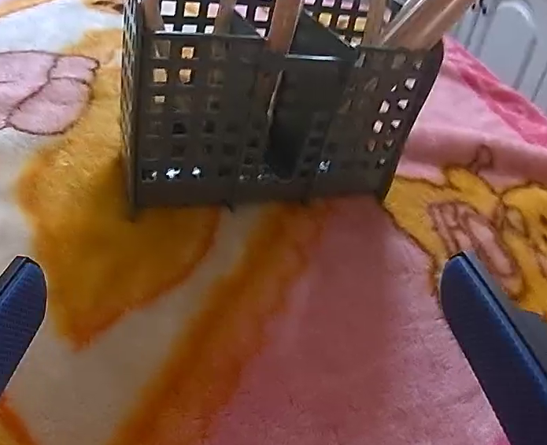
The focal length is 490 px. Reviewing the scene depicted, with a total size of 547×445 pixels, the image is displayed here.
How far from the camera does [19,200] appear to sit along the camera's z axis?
244 mm

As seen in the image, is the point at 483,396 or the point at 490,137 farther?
the point at 490,137

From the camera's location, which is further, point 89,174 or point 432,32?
point 89,174

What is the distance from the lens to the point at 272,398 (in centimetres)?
19.8

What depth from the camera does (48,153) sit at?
0.280 metres

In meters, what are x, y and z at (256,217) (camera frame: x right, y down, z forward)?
(-0.010, -0.003, 0.282)

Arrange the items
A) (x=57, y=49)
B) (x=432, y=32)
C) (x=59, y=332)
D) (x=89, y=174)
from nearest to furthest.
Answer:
(x=59, y=332), (x=432, y=32), (x=89, y=174), (x=57, y=49)

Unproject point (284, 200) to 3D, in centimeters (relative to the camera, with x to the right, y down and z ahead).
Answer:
(0.7, -1.4, 29.9)

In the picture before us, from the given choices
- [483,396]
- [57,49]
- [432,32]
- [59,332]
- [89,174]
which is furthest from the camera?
[57,49]

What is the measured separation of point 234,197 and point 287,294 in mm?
68

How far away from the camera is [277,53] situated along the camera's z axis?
0.223 m

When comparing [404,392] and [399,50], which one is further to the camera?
[399,50]

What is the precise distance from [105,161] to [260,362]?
0.161m

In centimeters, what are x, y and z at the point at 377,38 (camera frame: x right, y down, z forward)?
(6.9, -11.7, 29.3)

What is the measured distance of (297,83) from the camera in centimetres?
24.3

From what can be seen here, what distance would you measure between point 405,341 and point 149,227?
14.7cm

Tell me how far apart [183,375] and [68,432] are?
2.17 inches

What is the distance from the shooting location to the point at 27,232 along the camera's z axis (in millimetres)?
230

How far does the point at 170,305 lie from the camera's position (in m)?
0.223

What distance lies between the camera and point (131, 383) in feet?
0.615

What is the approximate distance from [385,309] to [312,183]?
89 millimetres

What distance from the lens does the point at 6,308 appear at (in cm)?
9.0

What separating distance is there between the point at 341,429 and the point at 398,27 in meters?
0.213
